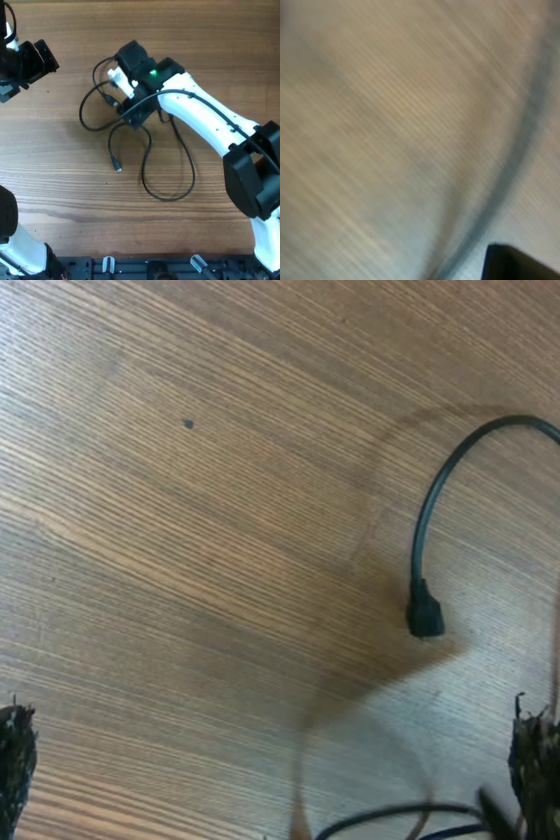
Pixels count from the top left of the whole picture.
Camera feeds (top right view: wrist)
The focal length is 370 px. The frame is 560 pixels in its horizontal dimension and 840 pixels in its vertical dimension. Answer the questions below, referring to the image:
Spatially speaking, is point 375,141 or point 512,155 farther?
point 512,155

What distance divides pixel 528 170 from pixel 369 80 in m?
0.086

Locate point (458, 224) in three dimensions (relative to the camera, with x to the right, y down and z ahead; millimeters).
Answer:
(17, 39, 184)

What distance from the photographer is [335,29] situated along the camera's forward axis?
0.490ft

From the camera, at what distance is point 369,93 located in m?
0.159

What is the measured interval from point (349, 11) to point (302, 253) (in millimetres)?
108

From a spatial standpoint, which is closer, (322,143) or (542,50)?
(322,143)

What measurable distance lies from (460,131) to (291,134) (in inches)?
2.95

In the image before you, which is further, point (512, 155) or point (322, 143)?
point (512, 155)

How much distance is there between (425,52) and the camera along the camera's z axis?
0.536 ft

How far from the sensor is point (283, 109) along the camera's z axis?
14.8 cm

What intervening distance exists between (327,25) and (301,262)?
10.5cm

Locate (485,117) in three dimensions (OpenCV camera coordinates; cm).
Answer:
(2.8, -1.0, 17.8)

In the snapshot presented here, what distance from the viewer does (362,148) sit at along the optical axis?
0.162 metres

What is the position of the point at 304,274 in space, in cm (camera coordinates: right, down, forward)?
(-5.2, 6.2, 16.5)

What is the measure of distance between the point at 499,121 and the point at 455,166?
0.094 feet

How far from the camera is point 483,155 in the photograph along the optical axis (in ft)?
0.595

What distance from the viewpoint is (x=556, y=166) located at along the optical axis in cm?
19.4

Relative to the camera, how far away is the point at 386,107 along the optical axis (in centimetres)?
16.2

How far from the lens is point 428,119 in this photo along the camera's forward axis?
0.557 feet

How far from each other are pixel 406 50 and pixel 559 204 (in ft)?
0.345
